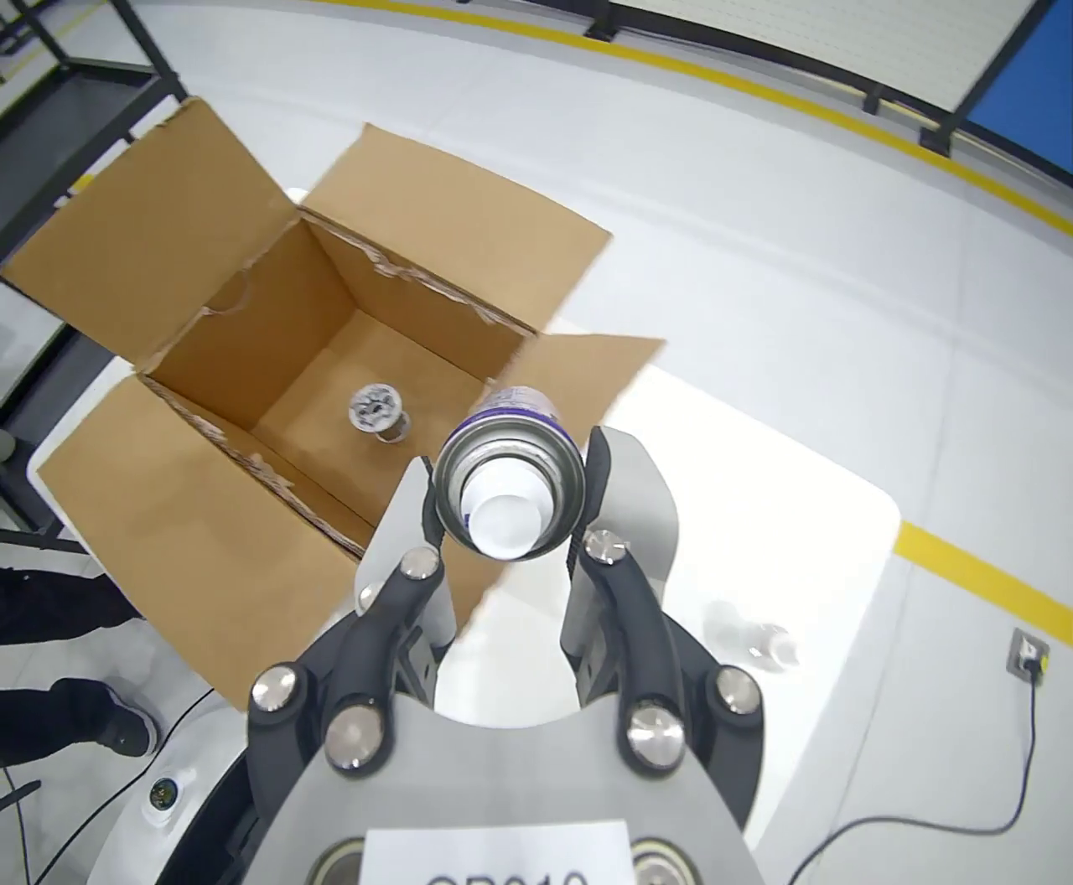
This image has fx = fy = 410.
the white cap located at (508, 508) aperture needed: 2.0 centimetres
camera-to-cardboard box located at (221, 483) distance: 31.3 centimetres
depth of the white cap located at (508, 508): 8.7 centimetres
